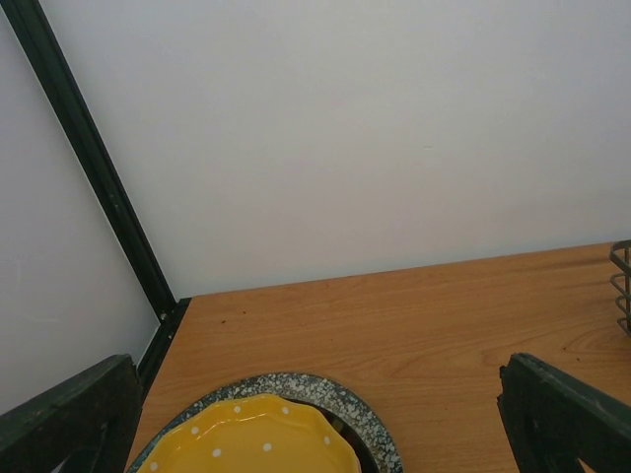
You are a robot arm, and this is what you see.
### I need to know: is the grey speckled plate at column 335, row 394 nearer the camera than the point at column 463, row 108 is?
Yes

### depth of the orange-yellow plate at column 246, row 439
Around 35.1 centimeters

### Say the depth of the point at column 98, row 63.
Around 50.3 centimeters

### Estimate the distance between the camera and the black frame post at column 89, row 158.
Around 54.4 centimeters

### Depth to the point at column 443, row 59, please.
Around 48.5 centimeters

### Give the depth of the point at column 165, row 37 relative to the camera.
Around 48.5 centimeters

### Need to know if the point at column 470, row 444 is further from the camera than the point at column 499, row 37.
No

